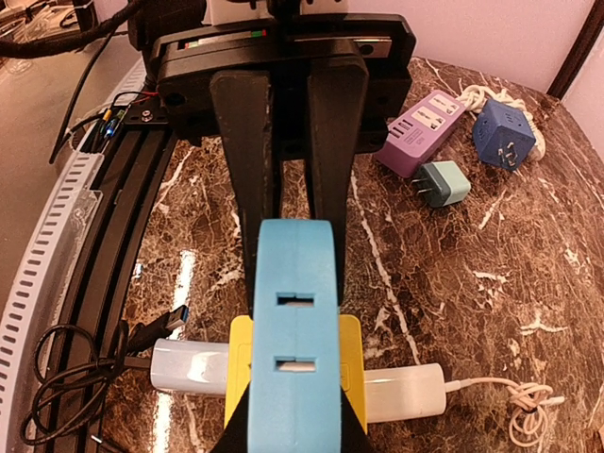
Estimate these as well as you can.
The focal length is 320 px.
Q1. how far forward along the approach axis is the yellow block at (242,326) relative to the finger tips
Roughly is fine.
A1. Around 4cm

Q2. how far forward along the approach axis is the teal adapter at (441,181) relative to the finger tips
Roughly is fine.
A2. Around 21cm

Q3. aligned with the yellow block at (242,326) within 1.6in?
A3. Yes

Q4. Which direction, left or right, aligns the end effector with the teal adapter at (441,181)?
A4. Right

